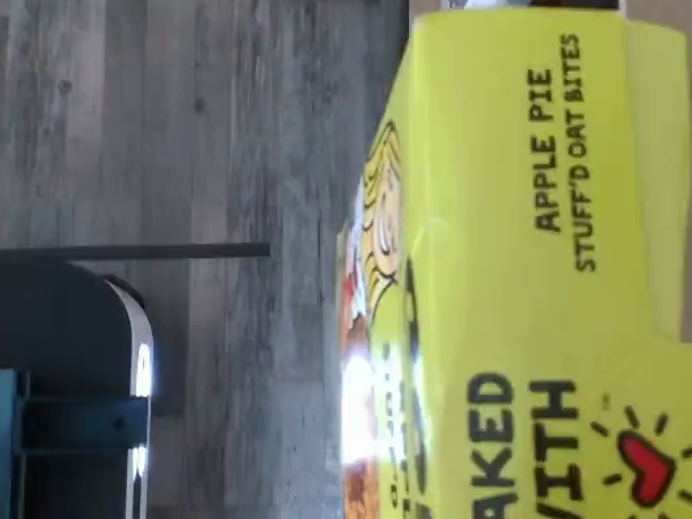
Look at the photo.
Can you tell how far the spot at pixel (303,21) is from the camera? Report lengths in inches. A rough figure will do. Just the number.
43
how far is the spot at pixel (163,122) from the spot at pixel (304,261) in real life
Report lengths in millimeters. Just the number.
265
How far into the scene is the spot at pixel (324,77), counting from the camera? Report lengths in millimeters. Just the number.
1069
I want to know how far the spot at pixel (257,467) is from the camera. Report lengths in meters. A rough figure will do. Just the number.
0.97
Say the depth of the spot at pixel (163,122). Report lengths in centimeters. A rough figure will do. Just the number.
105
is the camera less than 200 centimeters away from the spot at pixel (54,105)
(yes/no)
Yes.
